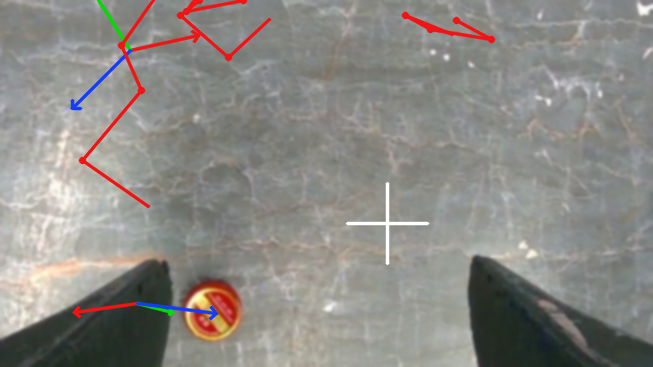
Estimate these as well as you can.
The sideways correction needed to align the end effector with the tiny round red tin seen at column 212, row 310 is 4.7 cm to the left.
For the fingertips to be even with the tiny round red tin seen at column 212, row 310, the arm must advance 4.7 cm.
